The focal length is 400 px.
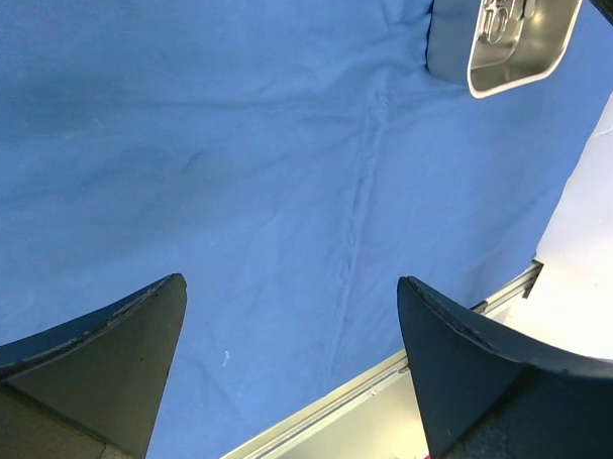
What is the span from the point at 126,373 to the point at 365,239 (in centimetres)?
31.3

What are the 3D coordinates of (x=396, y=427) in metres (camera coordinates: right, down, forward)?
(0.173, 0.381, 0.753)

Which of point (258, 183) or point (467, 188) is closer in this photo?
point (258, 183)

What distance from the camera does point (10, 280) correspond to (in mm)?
211

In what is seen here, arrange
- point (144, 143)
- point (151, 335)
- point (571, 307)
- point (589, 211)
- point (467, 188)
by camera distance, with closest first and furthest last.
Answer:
point (151, 335)
point (144, 143)
point (467, 188)
point (589, 211)
point (571, 307)

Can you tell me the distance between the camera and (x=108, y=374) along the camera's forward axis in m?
0.091

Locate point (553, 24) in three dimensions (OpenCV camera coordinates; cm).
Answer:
(22.7, -18.8, 36.4)

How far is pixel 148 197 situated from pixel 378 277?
0.922 ft

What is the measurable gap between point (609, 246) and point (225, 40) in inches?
31.63

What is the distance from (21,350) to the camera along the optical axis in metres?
0.077

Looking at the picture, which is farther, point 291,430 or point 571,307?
point 571,307

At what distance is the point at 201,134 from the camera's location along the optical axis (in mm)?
238

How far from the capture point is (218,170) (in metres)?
0.257

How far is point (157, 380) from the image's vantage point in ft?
0.394

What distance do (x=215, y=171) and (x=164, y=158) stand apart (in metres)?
0.036

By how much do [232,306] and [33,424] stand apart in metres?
0.260

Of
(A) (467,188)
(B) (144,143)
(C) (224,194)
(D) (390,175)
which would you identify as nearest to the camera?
(B) (144,143)

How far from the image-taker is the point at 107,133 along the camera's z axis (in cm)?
20.6

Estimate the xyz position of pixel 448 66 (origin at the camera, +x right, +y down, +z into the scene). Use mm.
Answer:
(110, -126, 308)

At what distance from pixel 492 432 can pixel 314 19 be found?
0.802 ft

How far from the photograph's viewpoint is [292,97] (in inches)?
10.40

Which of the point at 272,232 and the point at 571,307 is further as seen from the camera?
the point at 571,307

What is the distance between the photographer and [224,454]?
1.385 feet
